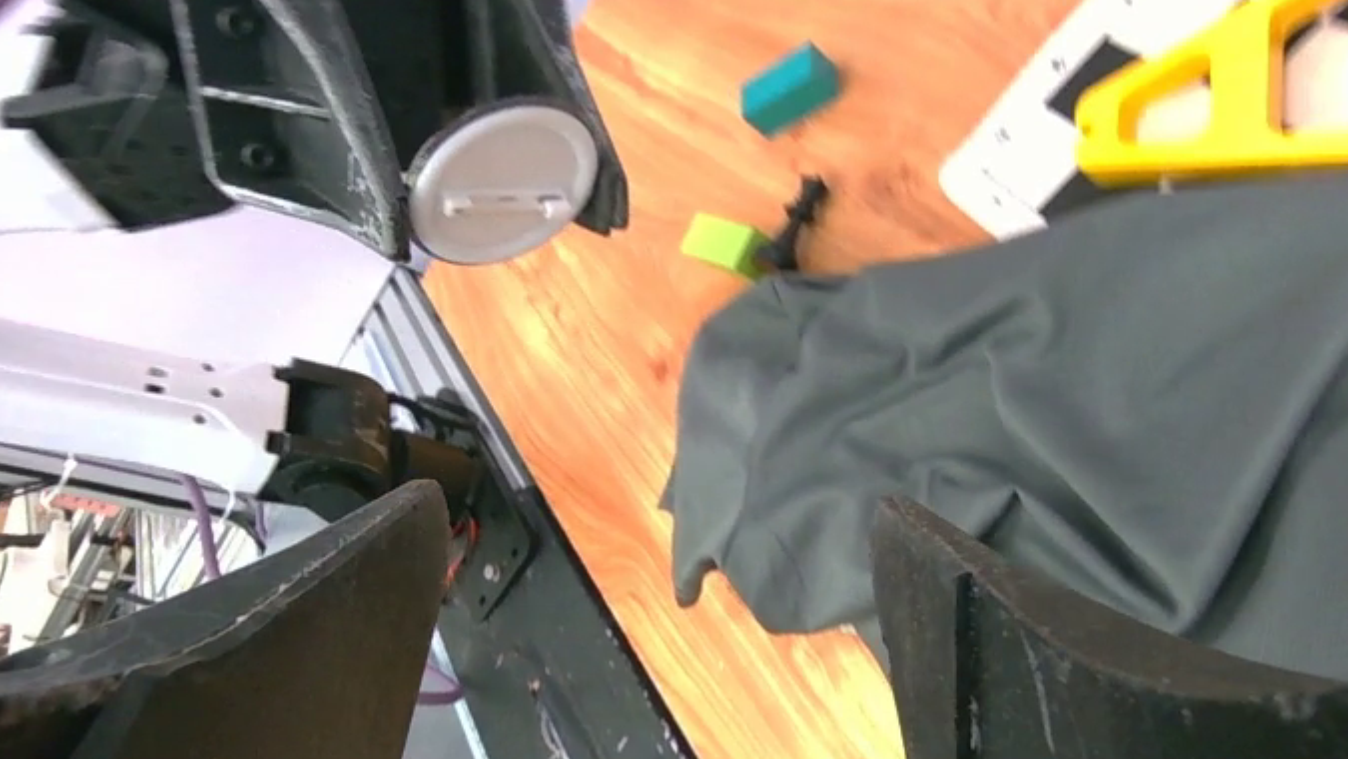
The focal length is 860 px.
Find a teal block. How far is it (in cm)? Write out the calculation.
Pixel: (789, 90)
Opposite edges: (747, 119), (832, 63)
Size in pixels = √((832 - 747)² + (119 - 63)²) = 102 px
True size ≈ 5.5 cm
Depth = focal length × true size / size in pixels = 860 × 5.5 / 102 = 46.4 cm
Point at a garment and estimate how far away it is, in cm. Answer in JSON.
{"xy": [1201, 390], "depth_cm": 26.0}
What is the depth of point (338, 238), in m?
0.783
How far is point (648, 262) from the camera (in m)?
0.549
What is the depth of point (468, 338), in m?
0.687
